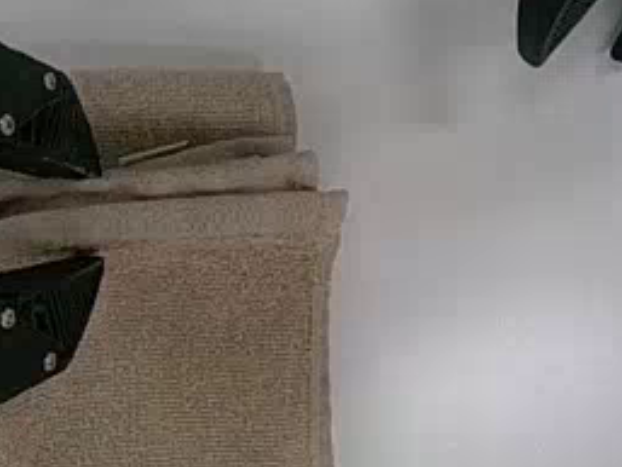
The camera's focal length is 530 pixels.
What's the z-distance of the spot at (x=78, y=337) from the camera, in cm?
17.5 cm
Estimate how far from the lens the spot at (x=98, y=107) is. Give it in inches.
8.2 in
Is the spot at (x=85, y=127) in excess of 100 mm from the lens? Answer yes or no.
yes
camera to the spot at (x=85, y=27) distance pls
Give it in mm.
211 mm
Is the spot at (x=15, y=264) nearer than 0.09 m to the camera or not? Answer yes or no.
no
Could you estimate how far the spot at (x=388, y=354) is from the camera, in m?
0.284 m
